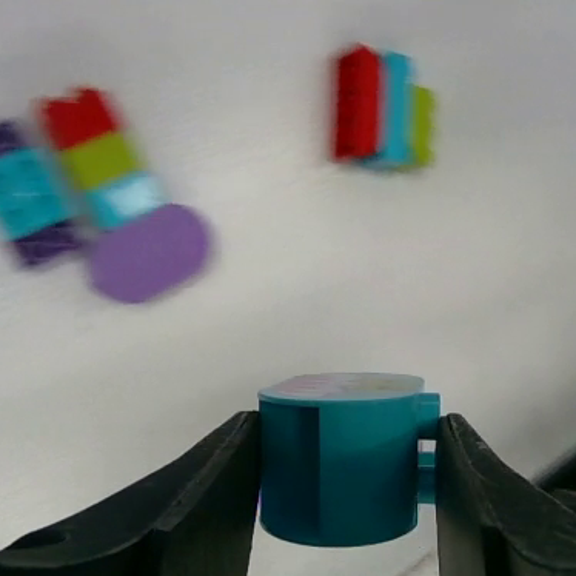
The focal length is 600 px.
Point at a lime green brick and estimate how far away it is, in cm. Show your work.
Location: (103, 157)
Endpoints: (69, 173), (132, 148)
Apparent span = √((132 − 69)² + (173 − 148)²) = 68 px
Actual span ≈ 3.1 cm
Distance from the camera = focal length × actual span ÷ apparent span = 600 × 3.1 ÷ 68 = 27.4 cm
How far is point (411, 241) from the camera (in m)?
0.421
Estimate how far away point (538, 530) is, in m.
0.078
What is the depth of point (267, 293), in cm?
36.6
